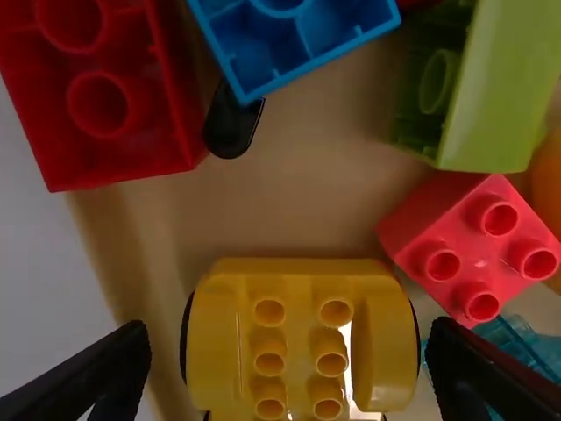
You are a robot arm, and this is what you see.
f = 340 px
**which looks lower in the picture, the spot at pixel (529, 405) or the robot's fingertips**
the spot at pixel (529, 405)

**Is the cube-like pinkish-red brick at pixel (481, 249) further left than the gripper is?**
no

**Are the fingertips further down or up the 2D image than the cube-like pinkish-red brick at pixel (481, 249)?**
down

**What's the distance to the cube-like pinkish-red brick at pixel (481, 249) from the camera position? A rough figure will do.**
3 inches

